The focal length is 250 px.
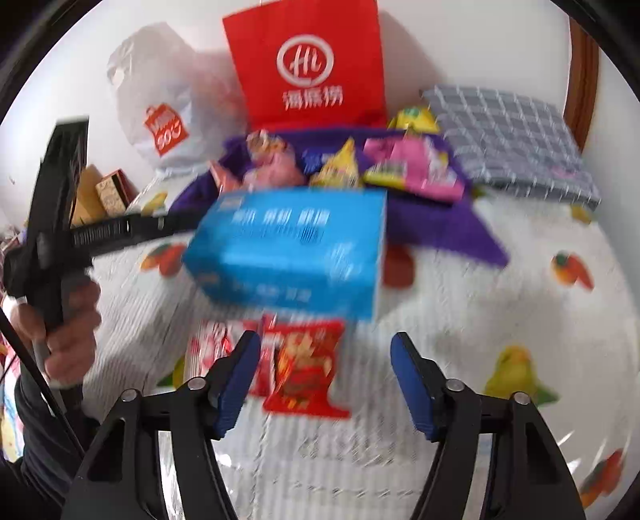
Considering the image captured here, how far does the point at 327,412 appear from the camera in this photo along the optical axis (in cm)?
14.2

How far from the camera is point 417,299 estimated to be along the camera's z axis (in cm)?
18.9

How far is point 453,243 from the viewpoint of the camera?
0.667 feet

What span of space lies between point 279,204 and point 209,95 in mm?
308

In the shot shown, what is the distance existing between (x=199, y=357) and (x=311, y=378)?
91mm

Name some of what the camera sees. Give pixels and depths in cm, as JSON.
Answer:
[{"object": "red pack", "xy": [308, 364], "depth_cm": 14.4}]

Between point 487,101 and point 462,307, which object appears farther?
point 487,101

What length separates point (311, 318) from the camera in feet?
0.623

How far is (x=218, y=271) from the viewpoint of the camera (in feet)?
0.573

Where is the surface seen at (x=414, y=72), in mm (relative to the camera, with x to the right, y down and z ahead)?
(167, -373, 325)

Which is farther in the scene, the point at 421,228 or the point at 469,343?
the point at 421,228

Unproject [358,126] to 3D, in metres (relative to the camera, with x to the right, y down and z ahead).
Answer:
(0.052, -0.230, 0.339)

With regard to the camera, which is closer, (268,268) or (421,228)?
(268,268)

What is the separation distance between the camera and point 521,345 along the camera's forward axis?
0.480 ft

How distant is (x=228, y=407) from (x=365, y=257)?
111mm

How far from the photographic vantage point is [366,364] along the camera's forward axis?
16.3cm

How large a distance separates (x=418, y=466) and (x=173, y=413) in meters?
0.142

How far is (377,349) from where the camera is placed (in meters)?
0.169
